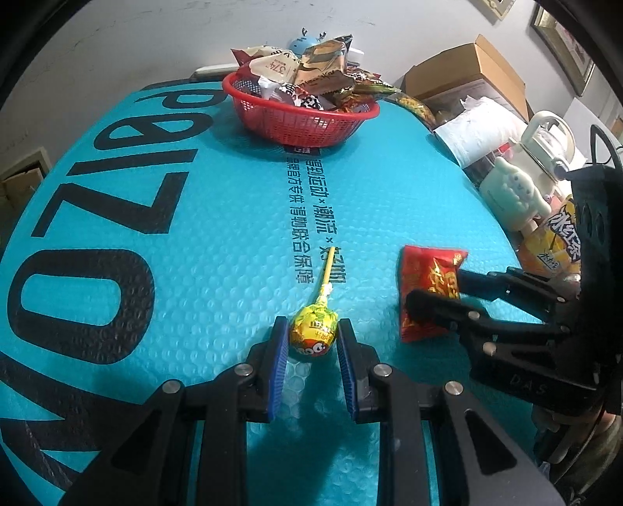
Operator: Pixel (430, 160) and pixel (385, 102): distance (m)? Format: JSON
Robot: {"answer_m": 0.215}
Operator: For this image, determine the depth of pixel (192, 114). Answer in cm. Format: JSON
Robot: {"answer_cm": 24.1}
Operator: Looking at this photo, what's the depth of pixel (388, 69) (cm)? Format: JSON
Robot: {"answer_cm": 41.5}
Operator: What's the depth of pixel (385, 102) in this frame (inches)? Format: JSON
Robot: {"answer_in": 15.4}
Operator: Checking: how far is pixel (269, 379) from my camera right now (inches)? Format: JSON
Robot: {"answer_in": 2.9}
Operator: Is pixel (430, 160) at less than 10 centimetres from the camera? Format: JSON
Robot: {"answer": false}
